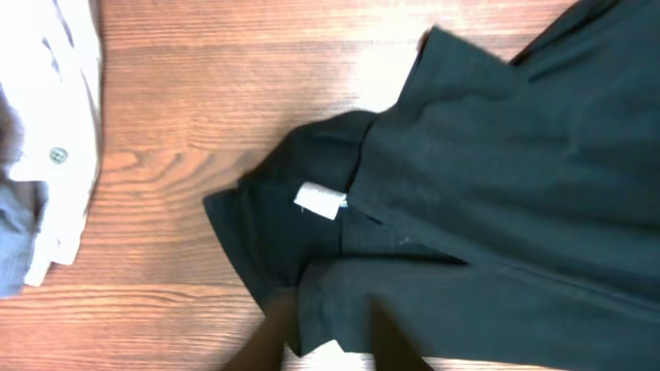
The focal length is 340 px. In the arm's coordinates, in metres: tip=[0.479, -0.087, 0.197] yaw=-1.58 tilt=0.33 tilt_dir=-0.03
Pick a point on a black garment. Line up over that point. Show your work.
Black garment: at (496, 230)
Where the gripper would land: (327, 196)
Error right in the picture: about 0.136 m
Error up in the picture: about -0.022 m
Picture right, in the arm's axes = (cos(yaw), sin(yaw)) = (cos(-1.58), sin(-1.58)) = (-0.009, -1.000)
Picture up, in the arm's axes = (-sin(yaw), cos(yaw)) = (1.000, -0.009)
Move = error right * picture right + error up * picture up = 0.136 * (-0.009, -1.000) + (-0.022) * (1.000, -0.009) = (-0.023, -0.136) m
Goal = tip + move = (0.479, -0.087) + (-0.023, -0.136) = (0.456, -0.223) m
Distance to move = sqrt((-0.023)^2 + (-0.136)^2) = 0.138 m
Lined up to begin with (within 0.02 m)? 0.138 >= 0.02, so no
